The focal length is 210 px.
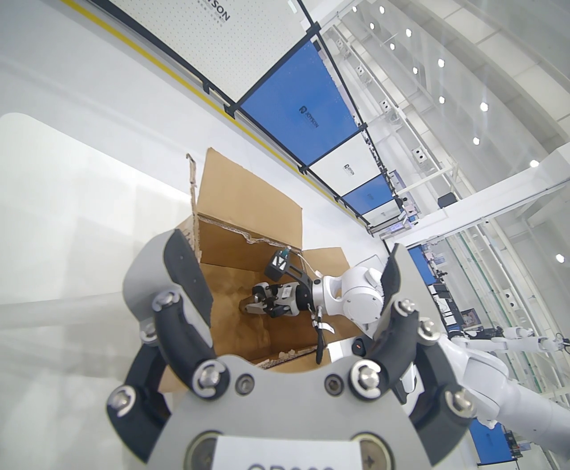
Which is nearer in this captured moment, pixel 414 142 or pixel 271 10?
pixel 271 10

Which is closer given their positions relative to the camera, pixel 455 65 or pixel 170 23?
pixel 170 23

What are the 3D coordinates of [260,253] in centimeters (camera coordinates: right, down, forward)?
(-6.8, 4.4, 50.4)

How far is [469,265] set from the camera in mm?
5185

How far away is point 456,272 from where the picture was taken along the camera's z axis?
17.585 ft

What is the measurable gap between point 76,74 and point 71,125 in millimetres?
427

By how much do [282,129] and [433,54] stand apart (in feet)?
17.288

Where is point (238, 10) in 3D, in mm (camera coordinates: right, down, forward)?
(-405, -1793, 1575)

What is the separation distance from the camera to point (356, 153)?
313.2 centimetres

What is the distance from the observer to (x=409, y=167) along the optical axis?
17.057ft

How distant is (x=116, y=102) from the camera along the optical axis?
1262 millimetres

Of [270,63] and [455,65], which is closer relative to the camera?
[270,63]

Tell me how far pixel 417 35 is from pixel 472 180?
3.866 m

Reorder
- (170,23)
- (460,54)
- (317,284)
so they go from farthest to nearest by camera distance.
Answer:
(460,54) > (170,23) > (317,284)

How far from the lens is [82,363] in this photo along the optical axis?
0.874 feet

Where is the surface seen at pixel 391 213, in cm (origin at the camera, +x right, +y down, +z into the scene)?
(232.9, -49.0, 484.3)

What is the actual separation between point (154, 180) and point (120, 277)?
9.34 inches

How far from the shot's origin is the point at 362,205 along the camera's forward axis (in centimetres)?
436.3

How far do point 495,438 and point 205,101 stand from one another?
694.9 cm

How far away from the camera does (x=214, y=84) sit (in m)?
2.054

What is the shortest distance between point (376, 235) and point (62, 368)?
5642 millimetres

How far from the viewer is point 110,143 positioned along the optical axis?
3.666ft

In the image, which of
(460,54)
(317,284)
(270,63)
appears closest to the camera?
(317,284)
